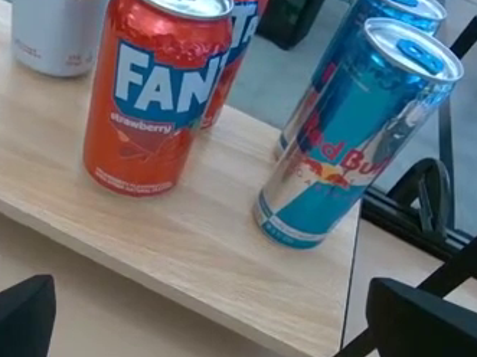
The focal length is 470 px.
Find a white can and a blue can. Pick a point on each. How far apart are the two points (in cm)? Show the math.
White can: at (51, 6), depth ~ 30.7 cm
Blue can: at (353, 143), depth ~ 24.2 cm
Gap in the image plane ~ 20.1 cm
Depth gap = 30.7 - 24.2 = 6.5 cm
Total distance = sqrt(gap in the image plane**2 + depth gap**2) = sqrt(20.1**2 + 6.5**2) = 21.1 cm
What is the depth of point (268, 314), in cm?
25.7
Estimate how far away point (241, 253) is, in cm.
28.5
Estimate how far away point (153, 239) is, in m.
0.274
